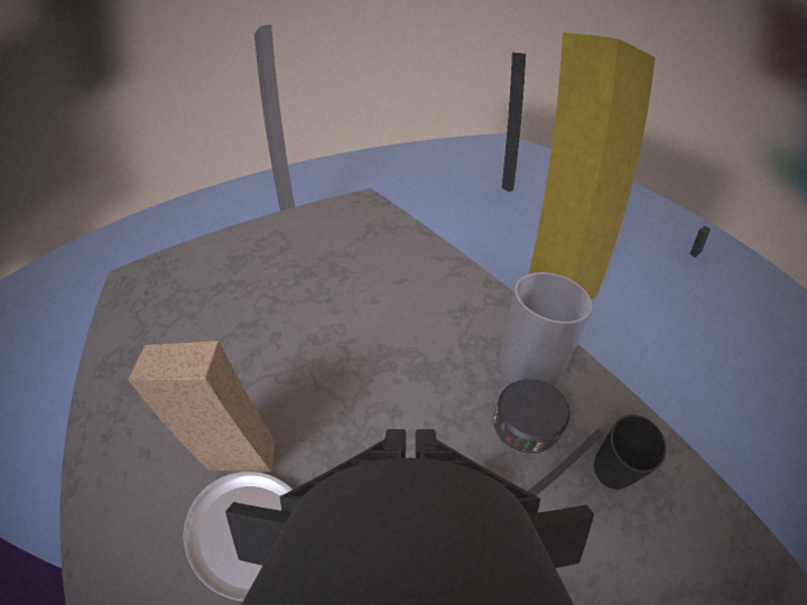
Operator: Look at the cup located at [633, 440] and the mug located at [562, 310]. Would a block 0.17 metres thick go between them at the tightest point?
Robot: Nope.
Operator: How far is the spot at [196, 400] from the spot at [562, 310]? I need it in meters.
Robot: 0.42
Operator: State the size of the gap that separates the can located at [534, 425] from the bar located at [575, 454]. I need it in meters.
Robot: 0.02
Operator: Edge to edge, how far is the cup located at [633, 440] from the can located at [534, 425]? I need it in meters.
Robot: 0.05
